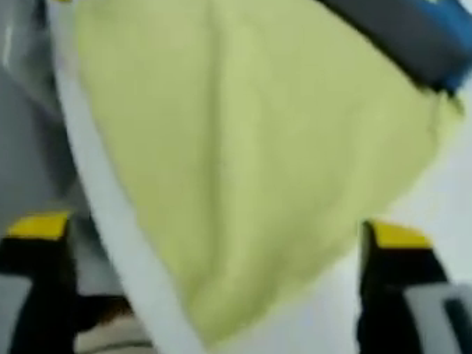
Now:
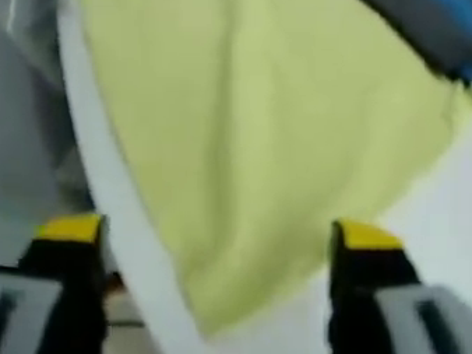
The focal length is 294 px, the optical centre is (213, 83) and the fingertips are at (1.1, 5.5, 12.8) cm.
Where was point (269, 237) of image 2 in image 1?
[262, 255]
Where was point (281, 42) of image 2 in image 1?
[265, 69]
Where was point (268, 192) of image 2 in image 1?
[259, 213]
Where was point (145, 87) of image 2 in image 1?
[139, 118]
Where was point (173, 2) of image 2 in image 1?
[162, 34]
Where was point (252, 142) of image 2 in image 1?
[241, 167]
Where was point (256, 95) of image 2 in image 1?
[243, 122]
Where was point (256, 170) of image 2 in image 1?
[246, 193]
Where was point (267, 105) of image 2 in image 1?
[254, 131]
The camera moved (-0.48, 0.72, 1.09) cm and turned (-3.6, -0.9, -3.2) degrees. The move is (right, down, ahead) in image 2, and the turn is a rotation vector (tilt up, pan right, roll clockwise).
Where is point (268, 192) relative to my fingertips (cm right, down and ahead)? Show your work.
In image 1: (259, 213)
Lens distortion: too large to triangulate
Depth ≈ 14.2 cm
Right of the camera ≈ 2.9 cm
Down from the camera ≈ 5.6 cm
Offset = (right, down, depth) - fingertips = (2.9, 5.6, 14.2) - (1.1, 5.5, 12.8) = (1.8, 0.1, 1.4) cm
Between the fingers? maybe
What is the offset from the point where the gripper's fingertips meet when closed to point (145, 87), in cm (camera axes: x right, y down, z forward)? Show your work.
In image 1: (139, 118)
Lens distortion: small
With the camera's turn undone = (139, 118) rotated by (3.6, 0.9, 3.2) degrees = (143, 95)
Parallax in y = 95 - 87 = 8 px, too small to triangulate
Depth ≈ 19.3 cm
Right of the camera = (x - centre x) × depth / focal length = (145 - 213) × 19.3 / 294 = -4.5 cm
Down from the camera = (y - centre y) × depth / focal length = (87 - 83) × 19.3 / 294 = 0.3 cm
Offset = (right, down, depth) - fingertips = (-4.5, 0.3, 19.3) - (1.1, 5.5, 12.8) = (-5.6, -5.2, 6.5) cm
Between the fingers? no
